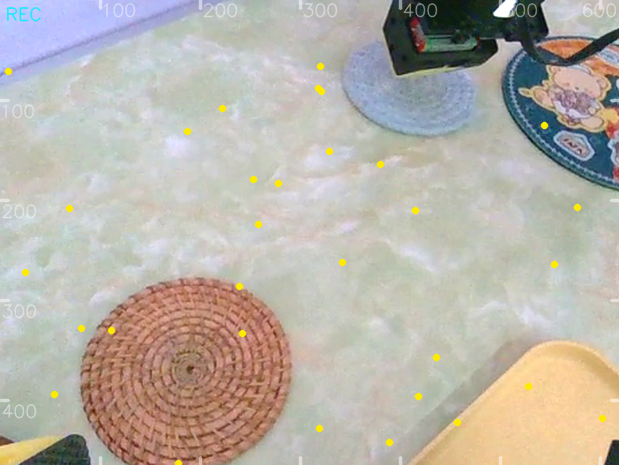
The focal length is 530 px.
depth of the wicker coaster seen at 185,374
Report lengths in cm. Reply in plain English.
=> Looking through the camera, the wicker coaster seen at 185,374 is about 28 cm away.
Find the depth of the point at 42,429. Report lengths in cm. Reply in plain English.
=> Seen from the camera, the point at 42,429 lies at a depth of 26 cm.
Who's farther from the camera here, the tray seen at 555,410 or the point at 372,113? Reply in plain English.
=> Between the tray seen at 555,410 and the point at 372,113, the one lying at greater depth is the point at 372,113.
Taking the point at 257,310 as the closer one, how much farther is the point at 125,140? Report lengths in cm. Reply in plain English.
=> Along the optical axis, the point at 125,140 is offset behind the point at 257,310 by 7 cm.
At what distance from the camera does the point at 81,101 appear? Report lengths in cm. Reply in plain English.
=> From the viewpoint of this photo, the point at 81,101 is 39 cm away.
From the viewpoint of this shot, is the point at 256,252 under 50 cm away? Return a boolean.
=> True
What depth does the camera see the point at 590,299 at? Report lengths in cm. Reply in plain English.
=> In camera coordinates, the point at 590,299 has a depth of 33 cm.
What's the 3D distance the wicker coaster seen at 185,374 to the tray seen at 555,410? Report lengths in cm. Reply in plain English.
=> The vector from the wicker coaster seen at 185,374 to the tray seen at 555,410 has a length of 20 cm.
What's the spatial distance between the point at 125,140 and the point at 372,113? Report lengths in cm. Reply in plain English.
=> The straight-line distance between the point at 125,140 and the point at 372,113 is 18 cm.
